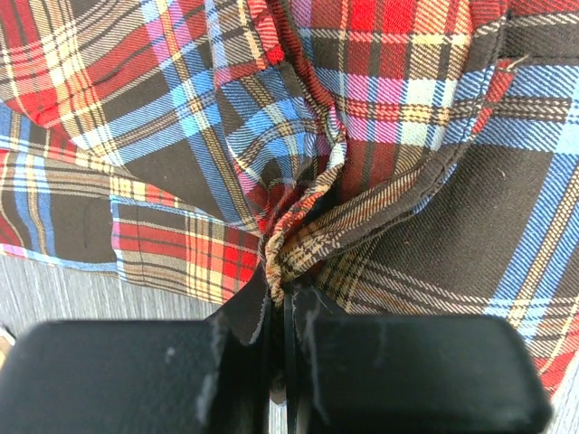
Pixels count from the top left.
viewer distance to the plaid cloth at (288, 246) - 12.3 cm
distance from camera to the surface at (416, 59) - 10.0 cm
the surface at (346, 64) range from camera - 10.8 cm
range to the surface at (157, 154) - 16.9 cm
